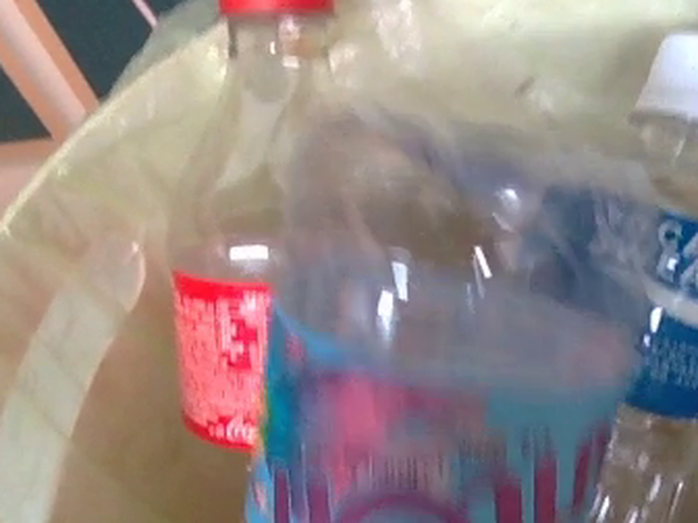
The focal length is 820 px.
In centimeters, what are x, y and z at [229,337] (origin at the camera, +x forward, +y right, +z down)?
(20.7, -3.0, 1.9)

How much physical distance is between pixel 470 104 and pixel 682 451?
0.127 meters

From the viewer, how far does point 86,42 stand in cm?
44.3

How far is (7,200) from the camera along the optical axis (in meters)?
0.561

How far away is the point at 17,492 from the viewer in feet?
0.629

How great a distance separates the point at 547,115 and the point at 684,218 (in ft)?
0.304

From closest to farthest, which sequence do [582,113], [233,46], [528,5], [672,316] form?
[672,316]
[233,46]
[528,5]
[582,113]

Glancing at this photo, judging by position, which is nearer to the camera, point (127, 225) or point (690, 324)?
point (690, 324)

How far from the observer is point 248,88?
0.748 ft

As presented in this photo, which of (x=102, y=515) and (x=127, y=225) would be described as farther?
(x=127, y=225)

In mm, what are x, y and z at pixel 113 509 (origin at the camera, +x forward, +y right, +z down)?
(211, -62, 65)

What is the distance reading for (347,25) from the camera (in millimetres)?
240

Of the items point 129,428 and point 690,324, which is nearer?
point 690,324

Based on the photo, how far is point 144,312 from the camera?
0.234 metres

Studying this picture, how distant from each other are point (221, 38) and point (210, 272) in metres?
0.062

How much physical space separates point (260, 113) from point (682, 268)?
11.9 cm

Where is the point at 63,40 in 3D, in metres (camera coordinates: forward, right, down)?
(0.444, -0.153, -0.118)

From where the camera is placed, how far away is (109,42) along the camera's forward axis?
0.443 meters

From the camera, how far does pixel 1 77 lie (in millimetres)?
468

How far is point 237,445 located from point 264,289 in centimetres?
4.2

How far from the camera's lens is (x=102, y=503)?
0.688 feet

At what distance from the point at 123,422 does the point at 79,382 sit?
1.7cm

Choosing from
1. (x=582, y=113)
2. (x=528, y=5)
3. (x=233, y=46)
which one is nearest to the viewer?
(x=233, y=46)
